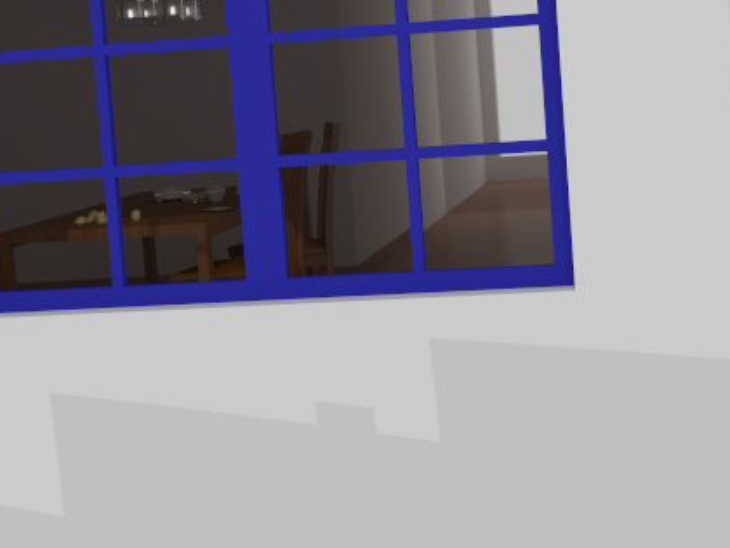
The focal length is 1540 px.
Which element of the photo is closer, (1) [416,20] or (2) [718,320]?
(2) [718,320]

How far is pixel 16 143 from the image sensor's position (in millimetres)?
9812

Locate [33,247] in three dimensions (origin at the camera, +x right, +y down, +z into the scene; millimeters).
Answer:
(-2080, -172, 9891)

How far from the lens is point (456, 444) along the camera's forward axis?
4152 mm

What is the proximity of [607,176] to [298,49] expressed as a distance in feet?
18.4

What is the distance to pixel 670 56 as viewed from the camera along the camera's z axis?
3.89 m

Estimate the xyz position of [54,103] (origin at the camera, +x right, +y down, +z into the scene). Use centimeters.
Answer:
(-194, -107, 973)

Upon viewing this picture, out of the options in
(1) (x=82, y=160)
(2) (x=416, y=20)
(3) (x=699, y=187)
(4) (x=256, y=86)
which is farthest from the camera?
(2) (x=416, y=20)

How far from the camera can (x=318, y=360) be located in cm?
419

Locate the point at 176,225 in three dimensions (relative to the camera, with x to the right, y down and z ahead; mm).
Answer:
(-763, -201, 6326)

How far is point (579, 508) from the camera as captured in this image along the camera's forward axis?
4.11 m

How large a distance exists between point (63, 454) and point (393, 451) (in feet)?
3.04

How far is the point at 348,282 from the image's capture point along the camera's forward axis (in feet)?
13.9

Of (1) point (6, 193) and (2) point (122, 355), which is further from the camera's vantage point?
(1) point (6, 193)

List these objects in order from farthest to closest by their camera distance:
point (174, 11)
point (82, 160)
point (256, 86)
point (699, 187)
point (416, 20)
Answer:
point (416, 20) > point (82, 160) > point (174, 11) > point (256, 86) > point (699, 187)

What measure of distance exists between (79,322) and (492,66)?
1187cm

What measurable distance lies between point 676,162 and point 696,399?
619 millimetres

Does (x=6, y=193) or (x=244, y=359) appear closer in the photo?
(x=244, y=359)

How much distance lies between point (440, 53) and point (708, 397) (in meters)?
9.51

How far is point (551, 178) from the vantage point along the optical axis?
4079 mm

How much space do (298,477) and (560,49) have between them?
1352 mm

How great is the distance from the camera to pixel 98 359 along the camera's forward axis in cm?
432

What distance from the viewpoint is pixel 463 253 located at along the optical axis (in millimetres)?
10462
